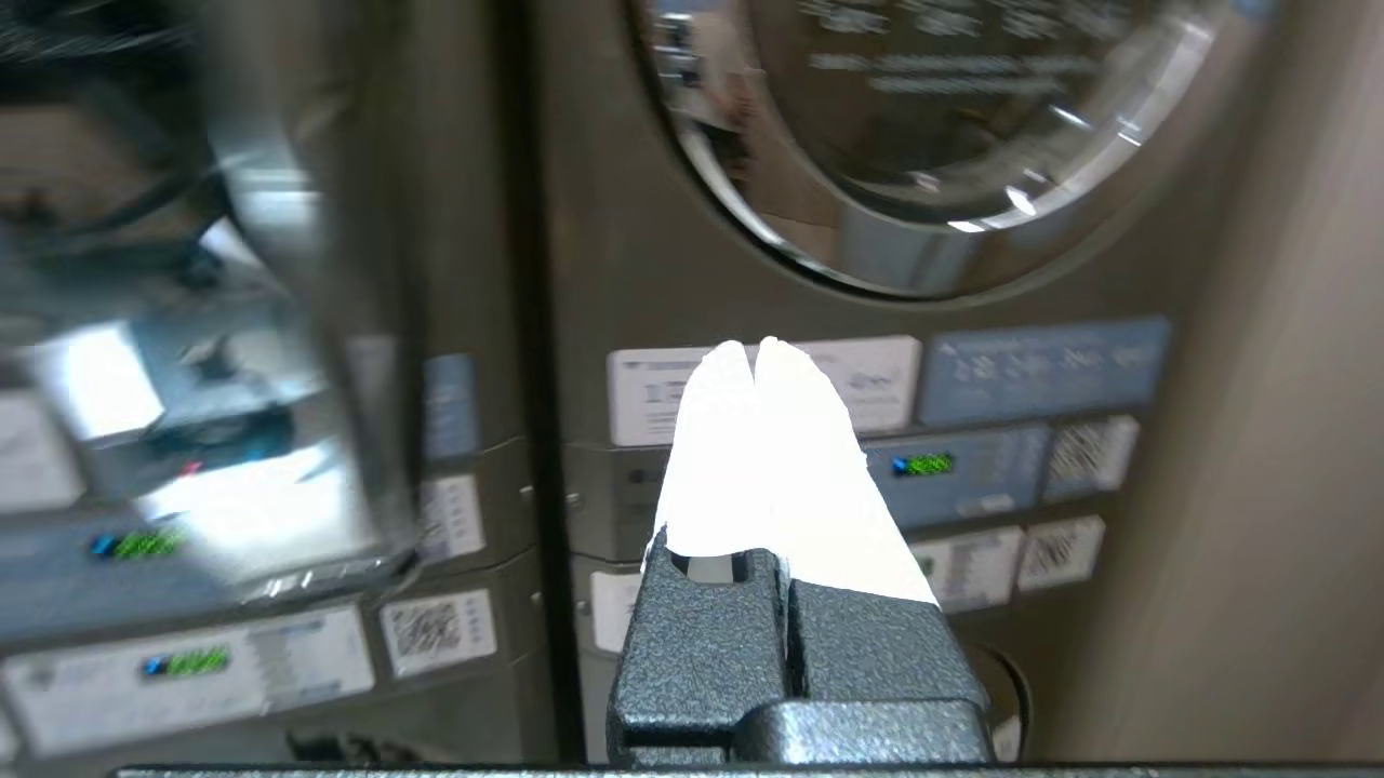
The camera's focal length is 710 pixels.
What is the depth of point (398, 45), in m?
0.509
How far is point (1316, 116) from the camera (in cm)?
66.8
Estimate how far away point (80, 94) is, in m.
0.472
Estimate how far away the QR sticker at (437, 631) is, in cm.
68.3
